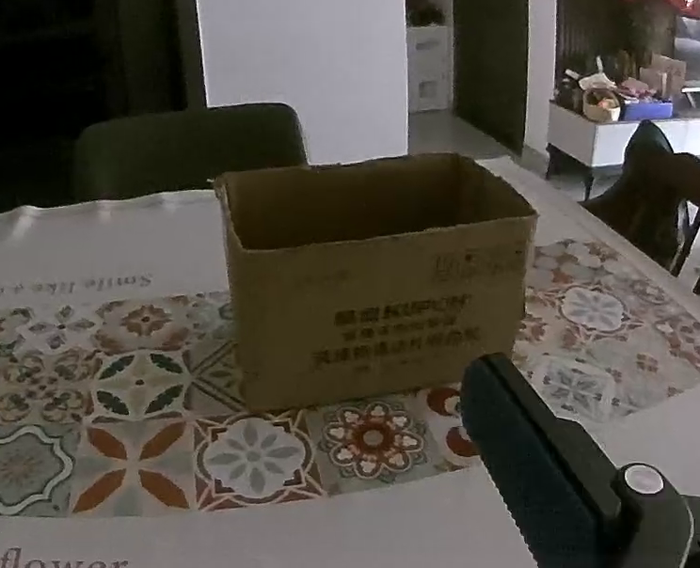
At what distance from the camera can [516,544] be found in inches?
13.87

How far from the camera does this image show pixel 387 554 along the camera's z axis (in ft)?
1.146

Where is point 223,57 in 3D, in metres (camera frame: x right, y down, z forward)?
(-0.333, -0.614, 1.461)

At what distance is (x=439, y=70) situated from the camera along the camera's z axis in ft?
11.960

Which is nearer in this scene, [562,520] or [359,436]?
[562,520]

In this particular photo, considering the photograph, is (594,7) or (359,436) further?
(594,7)

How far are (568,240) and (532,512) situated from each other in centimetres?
67.3

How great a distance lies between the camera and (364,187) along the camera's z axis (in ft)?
1.738

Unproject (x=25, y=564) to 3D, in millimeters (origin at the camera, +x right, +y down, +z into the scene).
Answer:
(-199, 198, 310)

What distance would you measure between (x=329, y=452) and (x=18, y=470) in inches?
9.44

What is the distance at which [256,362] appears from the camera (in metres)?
0.425

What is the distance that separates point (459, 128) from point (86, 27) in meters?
2.592

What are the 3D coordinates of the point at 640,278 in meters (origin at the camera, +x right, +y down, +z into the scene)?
(0.345, 0.006, 0.624)

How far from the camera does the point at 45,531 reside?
33.7cm

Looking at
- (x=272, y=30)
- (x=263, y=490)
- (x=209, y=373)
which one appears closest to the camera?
(x=263, y=490)

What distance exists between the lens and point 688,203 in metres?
0.806

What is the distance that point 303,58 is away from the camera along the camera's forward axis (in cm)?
152.8

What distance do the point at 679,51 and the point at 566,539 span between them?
10.888 ft

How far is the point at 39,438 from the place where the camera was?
411 millimetres

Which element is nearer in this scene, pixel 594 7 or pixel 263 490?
pixel 263 490

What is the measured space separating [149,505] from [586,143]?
2510mm

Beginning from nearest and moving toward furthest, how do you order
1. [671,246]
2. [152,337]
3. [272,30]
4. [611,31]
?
[152,337], [671,246], [272,30], [611,31]

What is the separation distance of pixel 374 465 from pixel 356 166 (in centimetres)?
26.1
